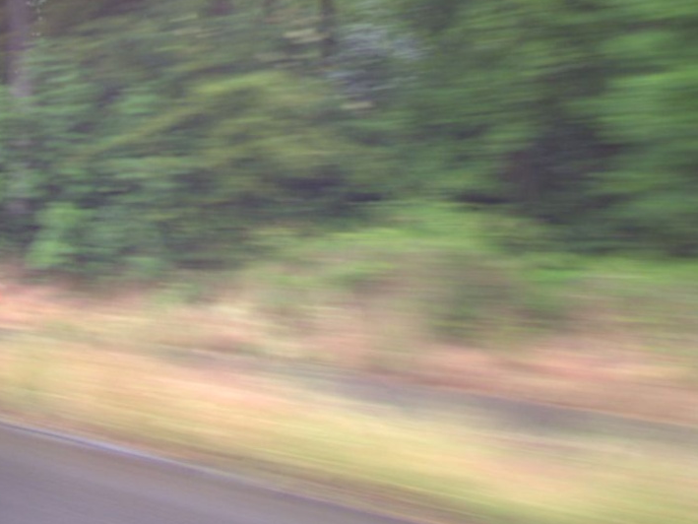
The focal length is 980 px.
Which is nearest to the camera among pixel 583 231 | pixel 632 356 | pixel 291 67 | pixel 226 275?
pixel 632 356

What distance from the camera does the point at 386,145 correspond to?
626 inches

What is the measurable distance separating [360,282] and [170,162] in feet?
13.3

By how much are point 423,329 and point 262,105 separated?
529 centimetres

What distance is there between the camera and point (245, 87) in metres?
12.9

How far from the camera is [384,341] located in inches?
390

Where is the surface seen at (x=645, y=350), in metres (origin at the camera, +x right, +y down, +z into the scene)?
(2.71, 0.78, 10.33)

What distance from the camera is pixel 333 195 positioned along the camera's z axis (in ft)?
54.0

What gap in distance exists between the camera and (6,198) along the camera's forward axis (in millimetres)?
14937

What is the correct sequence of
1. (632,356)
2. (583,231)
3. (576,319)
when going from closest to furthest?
(632,356) → (576,319) → (583,231)

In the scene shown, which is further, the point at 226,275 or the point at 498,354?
the point at 226,275

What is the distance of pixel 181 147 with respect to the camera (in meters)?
15.9

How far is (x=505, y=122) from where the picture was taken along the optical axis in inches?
586

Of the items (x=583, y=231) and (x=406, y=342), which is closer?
(x=406, y=342)

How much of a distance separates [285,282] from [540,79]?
13.1 feet

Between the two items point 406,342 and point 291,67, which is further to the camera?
point 291,67

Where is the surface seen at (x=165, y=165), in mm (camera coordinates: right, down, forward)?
(-2402, -1219, 12906)

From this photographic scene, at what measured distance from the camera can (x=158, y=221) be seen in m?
14.2

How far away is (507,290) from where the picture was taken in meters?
10.7

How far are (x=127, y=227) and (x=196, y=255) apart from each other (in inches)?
54.4

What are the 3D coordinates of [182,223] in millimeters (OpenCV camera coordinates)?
(-2297, -513, 13607)

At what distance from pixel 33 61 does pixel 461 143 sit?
7.73m

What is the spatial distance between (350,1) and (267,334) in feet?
67.1
